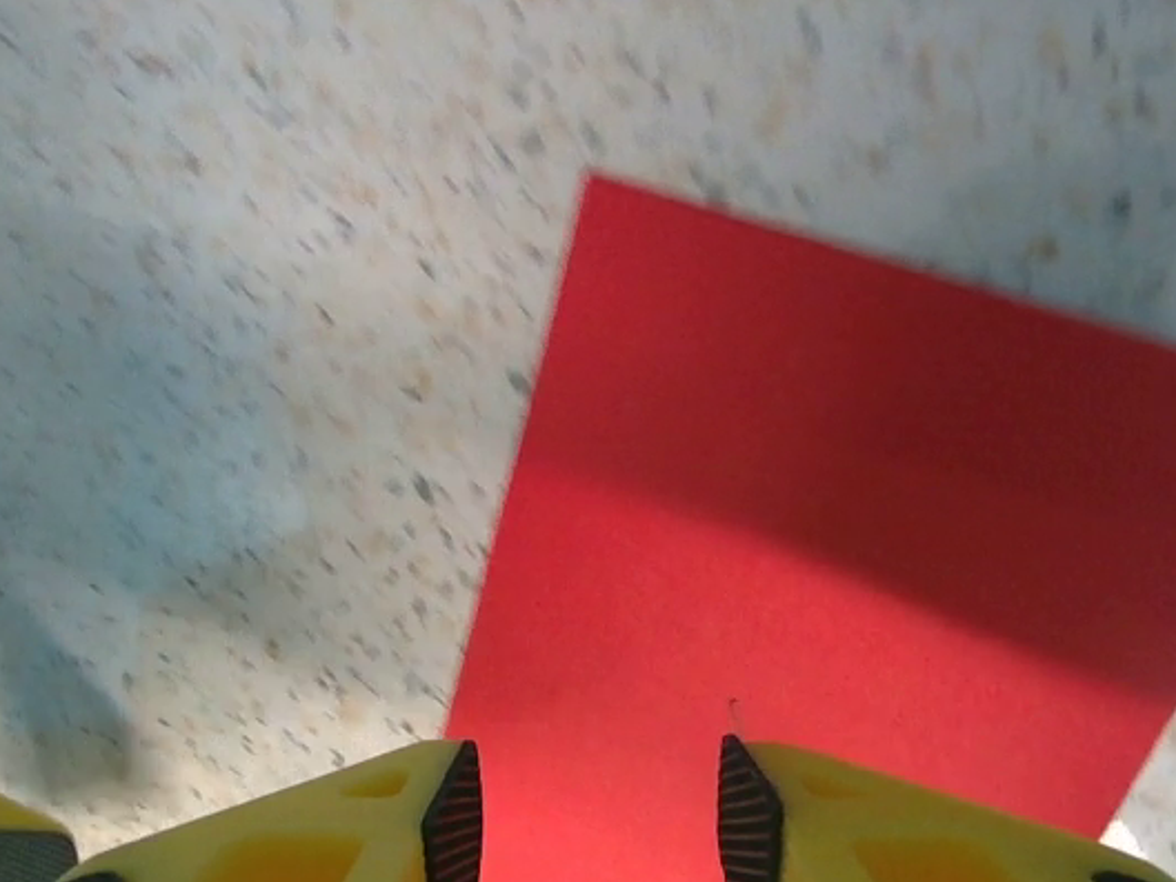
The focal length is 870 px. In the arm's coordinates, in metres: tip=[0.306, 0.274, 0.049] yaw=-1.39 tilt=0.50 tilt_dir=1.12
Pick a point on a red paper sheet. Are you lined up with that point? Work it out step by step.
Red paper sheet: pixel (937, 523)
Spot straight below the gripper: (712, 647)
Offset right in the image ≈ 0.029 m
Offset up in the image ≈ 0.022 m
Image right, in the arm's axes = (cos(yaw), sin(yaw)) = (cos(-1.39), sin(-1.39)) = (0.180, -0.984)
Image up, in the arm's axes = (-sin(yaw), cos(yaw)) = (0.984, 0.180)
Move = offset right · image right + offset up · image up = 0.029 · (0.180, -0.984) + 0.022 · (0.984, 0.180) = (0.027, -0.025) m
New position = tip + move = (0.306, 0.274) + (0.027, -0.025) = (0.333, 0.249) m
Length of the move = √(0.027² + (-0.025)²) = 0.037 m
Lined up (within 0.02 m)? 0.037 ≥ 0.02, so no
